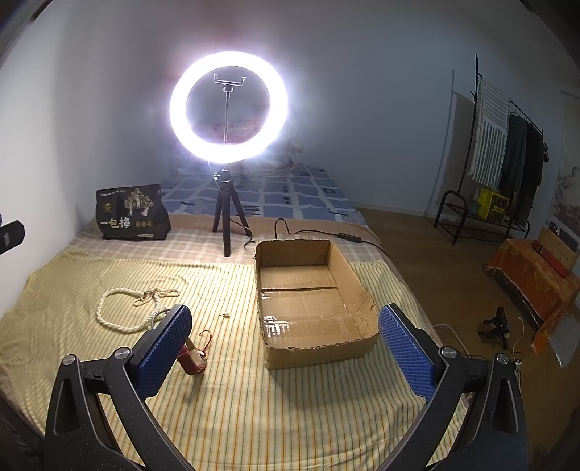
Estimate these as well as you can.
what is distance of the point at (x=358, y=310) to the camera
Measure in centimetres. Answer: 35.9 cm
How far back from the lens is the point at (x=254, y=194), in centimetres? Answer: 97.6 cm
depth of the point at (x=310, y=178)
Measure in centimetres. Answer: 135.9 cm
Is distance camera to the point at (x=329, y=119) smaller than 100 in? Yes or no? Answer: yes
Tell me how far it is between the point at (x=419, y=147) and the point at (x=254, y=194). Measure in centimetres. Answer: 159.9 cm
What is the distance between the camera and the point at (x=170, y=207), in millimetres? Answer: 777 mm
